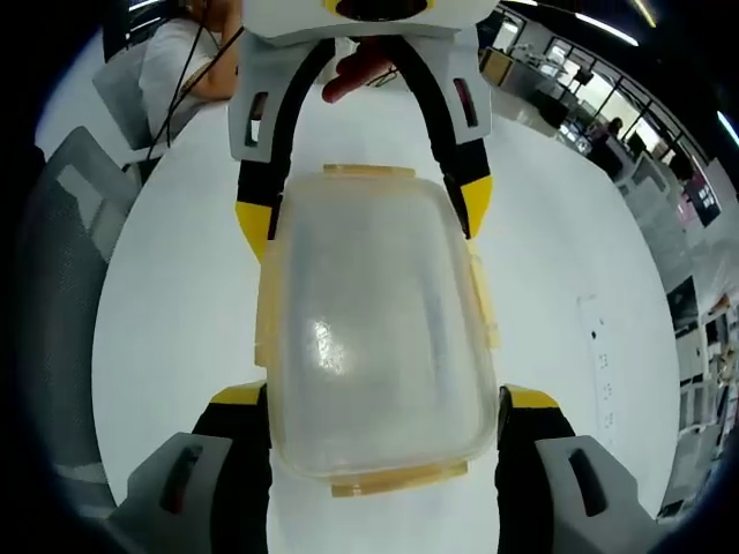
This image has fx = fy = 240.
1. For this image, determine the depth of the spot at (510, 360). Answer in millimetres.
Somewhere near 182 mm.
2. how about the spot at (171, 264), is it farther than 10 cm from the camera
yes
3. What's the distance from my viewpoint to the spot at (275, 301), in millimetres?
About 115 mm from the camera.
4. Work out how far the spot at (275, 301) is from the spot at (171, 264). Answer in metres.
Best guess: 0.151 m.
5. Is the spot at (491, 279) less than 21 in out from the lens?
yes
